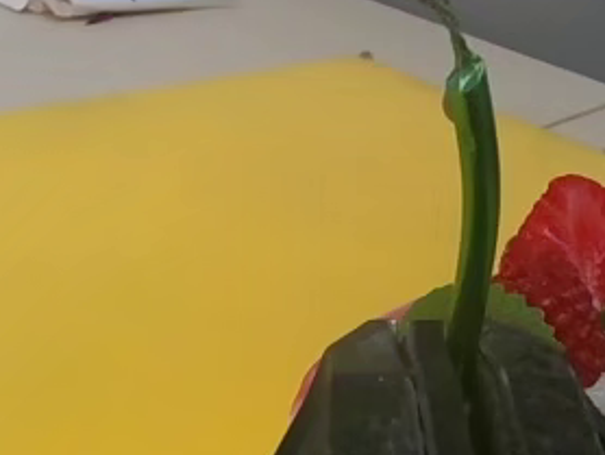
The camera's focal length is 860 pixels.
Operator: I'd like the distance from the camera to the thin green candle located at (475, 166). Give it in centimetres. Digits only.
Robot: 7.8
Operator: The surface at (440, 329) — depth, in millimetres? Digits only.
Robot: 85
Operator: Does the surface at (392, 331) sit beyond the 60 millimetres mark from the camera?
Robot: Yep.
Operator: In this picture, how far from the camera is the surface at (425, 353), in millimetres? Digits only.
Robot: 78
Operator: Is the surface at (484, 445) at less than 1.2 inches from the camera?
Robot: Nope.
